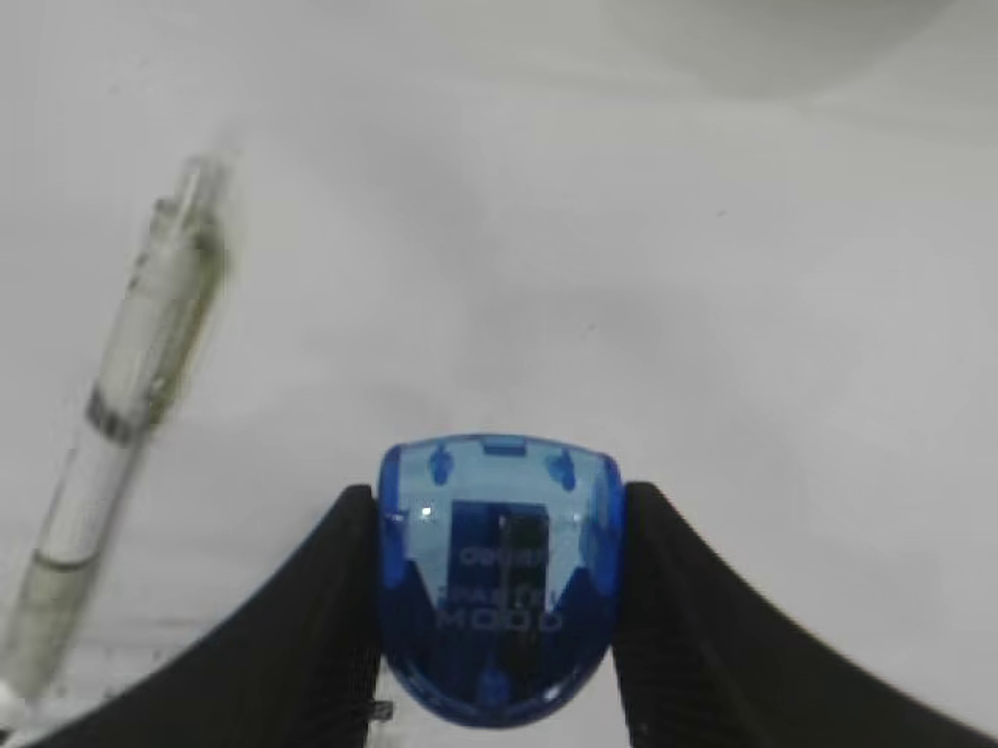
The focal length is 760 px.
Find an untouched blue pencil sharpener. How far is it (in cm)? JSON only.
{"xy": [504, 525], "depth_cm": 10.6}
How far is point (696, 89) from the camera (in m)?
0.166
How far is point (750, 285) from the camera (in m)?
0.176
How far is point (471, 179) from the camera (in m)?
0.165
